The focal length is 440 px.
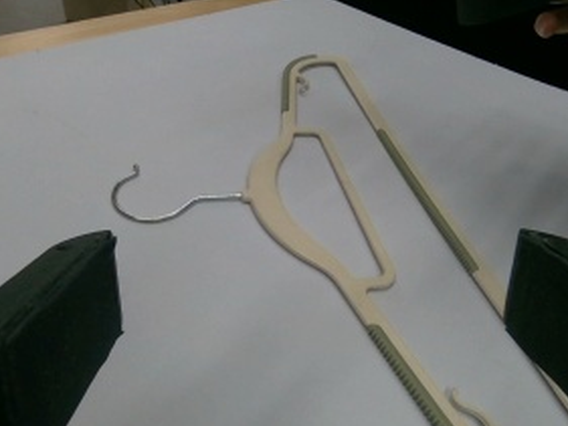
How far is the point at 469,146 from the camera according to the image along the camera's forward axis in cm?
35.9

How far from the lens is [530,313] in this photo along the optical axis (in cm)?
8.9

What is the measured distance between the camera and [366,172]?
31.3cm

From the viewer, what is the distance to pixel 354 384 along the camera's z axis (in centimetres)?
19.2

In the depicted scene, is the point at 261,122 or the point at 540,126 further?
the point at 540,126

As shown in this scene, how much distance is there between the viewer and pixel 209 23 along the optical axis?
48.6 cm

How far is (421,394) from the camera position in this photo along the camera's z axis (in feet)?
0.628

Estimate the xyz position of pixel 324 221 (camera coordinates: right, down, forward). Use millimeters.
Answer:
(24, 5, 269)

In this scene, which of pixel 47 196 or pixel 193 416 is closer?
pixel 193 416

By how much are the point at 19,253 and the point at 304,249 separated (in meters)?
0.149

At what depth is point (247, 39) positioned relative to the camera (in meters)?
0.464

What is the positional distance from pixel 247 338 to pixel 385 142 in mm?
204

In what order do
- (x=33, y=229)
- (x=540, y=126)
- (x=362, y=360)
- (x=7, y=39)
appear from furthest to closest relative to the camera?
(x=7, y=39)
(x=540, y=126)
(x=33, y=229)
(x=362, y=360)

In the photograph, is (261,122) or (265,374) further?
(261,122)

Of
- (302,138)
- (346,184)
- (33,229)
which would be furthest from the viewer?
(302,138)

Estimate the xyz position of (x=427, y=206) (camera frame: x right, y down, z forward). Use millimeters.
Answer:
(93, -4, 290)

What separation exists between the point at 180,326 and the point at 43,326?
141mm

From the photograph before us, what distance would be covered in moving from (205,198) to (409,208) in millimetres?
131

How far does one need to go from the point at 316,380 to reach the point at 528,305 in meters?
0.120

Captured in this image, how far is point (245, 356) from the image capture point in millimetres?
194

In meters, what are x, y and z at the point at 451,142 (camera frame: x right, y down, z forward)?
(0.135, -0.057, 0.360)

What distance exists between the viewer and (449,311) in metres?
0.229

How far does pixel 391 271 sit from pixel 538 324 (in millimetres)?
157
